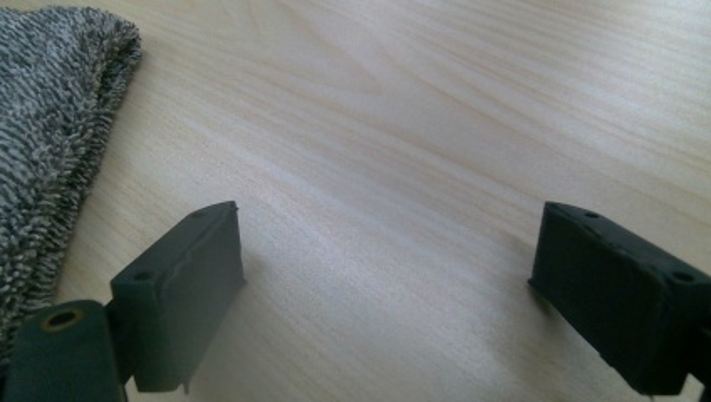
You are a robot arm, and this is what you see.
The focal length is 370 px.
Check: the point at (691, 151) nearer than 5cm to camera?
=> No
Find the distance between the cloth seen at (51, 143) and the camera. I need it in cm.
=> Approximately 10.2cm
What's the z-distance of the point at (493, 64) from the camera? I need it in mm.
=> Approximately 141mm
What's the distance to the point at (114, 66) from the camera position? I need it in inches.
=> Approximately 5.2in
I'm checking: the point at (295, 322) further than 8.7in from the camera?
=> No
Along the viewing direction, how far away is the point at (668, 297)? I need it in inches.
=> Approximately 2.3in
